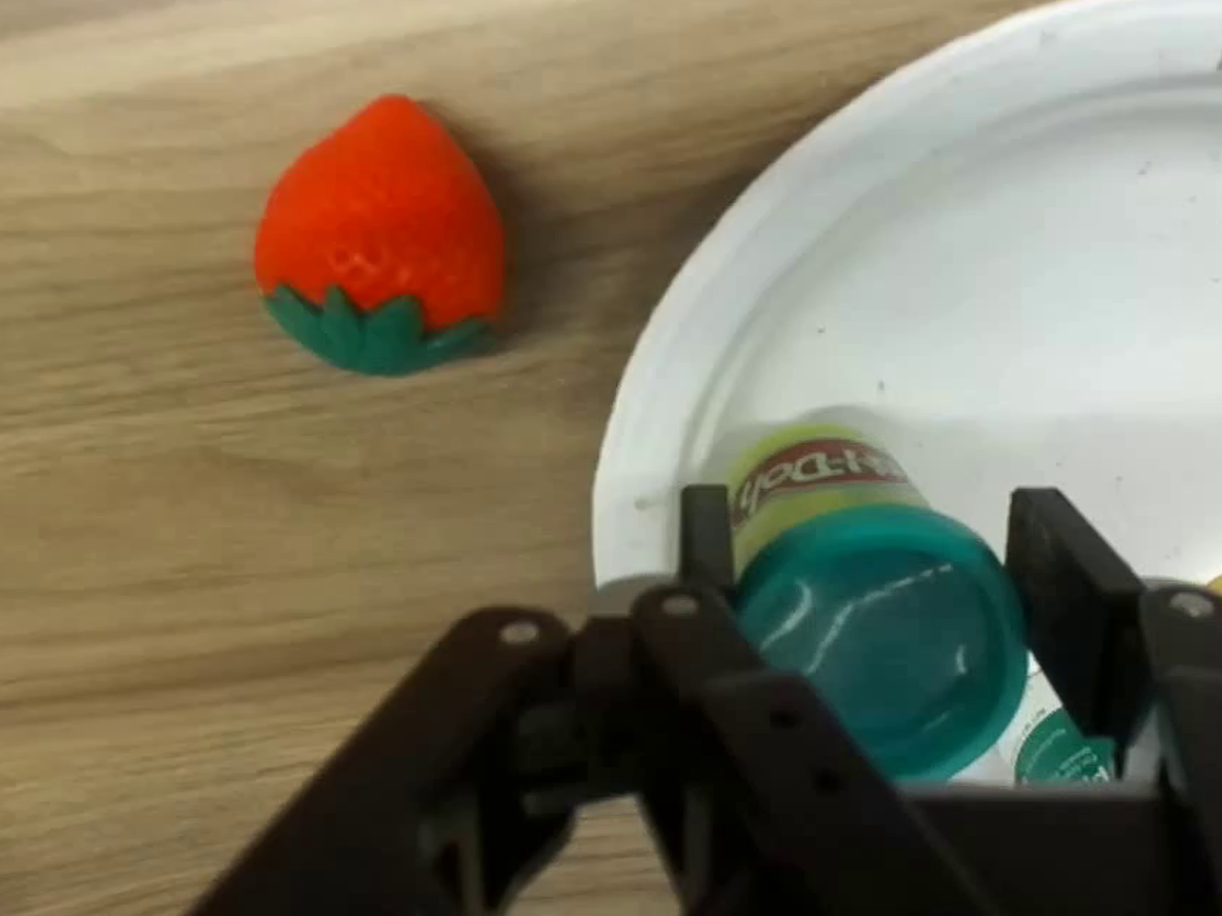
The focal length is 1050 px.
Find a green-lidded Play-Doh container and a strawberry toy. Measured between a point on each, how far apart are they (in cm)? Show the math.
Green-lidded Play-Doh container: pixel (879, 606), depth: about 15.8 cm
Strawberry toy: pixel (376, 249), depth: about 16.8 cm
Difference in the image plane: about 9.6 cm
Depth difference = 16.8 - 15.8 = 1.0 cm
Straight-line distance = sqrt(difference in the image plane^2 + depth difference^2) = sqrt(9.6^2 + 1.0^2) = 9.7 cm
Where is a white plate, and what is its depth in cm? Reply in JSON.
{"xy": [1171, 249], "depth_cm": 21.0}
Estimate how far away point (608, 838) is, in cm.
27.6
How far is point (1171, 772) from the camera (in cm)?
9.5
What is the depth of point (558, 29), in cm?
19.6
